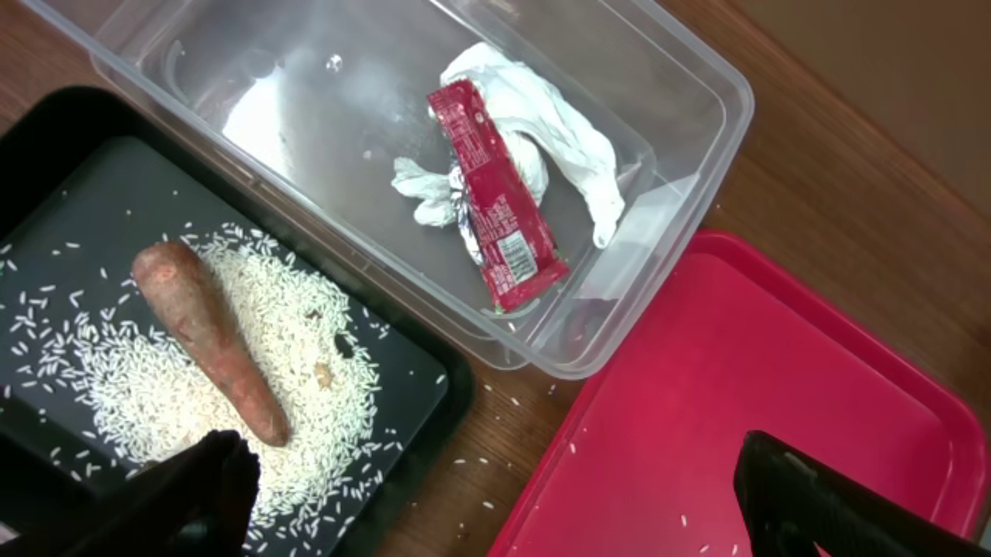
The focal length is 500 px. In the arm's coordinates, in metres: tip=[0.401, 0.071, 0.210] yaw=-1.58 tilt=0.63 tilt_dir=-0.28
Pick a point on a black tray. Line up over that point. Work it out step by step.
Black tray: pixel (62, 141)
Where the gripper would land: (425, 386)
Offset right in the picture ≈ -0.205 m
Offset up in the picture ≈ 0.133 m
Picture right, in the arm's axes = (cos(yaw), sin(yaw)) = (cos(-1.58), sin(-1.58)) = (-0.009, -1.000)
Picture up, in the arm's axes = (-sin(yaw), cos(yaw)) = (1.000, -0.009)
Move = offset right × picture right + offset up × picture up = -0.205 × (-0.009, -1.000) + 0.133 × (1.000, -0.009) = (0.135, 0.204) m
Target = tip + move = (0.401, 0.071) + (0.135, 0.204) = (0.536, 0.275) m
Distance to move = √(0.135² + 0.204²) = 0.245 m
Lined up to begin with (within 0.02 m)? 0.245 ≥ 0.02, so no
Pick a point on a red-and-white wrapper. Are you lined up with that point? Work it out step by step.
Red-and-white wrapper: pixel (496, 192)
Where the gripper would land: (425, 386)
Offset right in the picture ≈ 0.036 m
Offset up in the picture ≈ 0.113 m
Picture right, in the arm's axes = (cos(yaw), sin(yaw)) = (cos(-1.58), sin(-1.58)) = (-0.009, -1.000)
Picture up, in the arm's axes = (-sin(yaw), cos(yaw)) = (1.000, -0.009)
Move = offset right × picture right + offset up × picture up = 0.036 × (-0.009, -1.000) + 0.113 × (1.000, -0.009) = (0.113, -0.037) m
Target = tip + move = (0.401, 0.071) + (0.113, -0.037) = (0.514, 0.034) m
Distance to move = √(0.113² + (-0.037)²) = 0.119 m
Lined up (within 0.02 m)? 0.119 ≥ 0.02, so no
